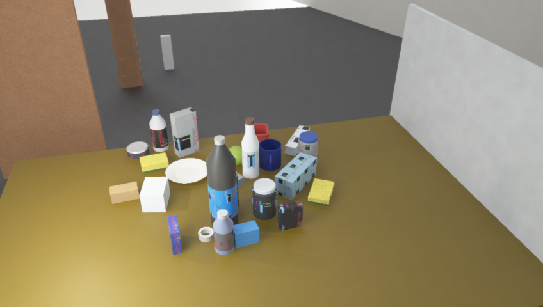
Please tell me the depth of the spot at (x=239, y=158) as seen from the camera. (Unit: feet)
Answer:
5.5
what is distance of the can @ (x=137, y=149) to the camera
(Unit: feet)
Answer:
5.7
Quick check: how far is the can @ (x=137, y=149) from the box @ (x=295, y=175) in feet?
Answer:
2.1
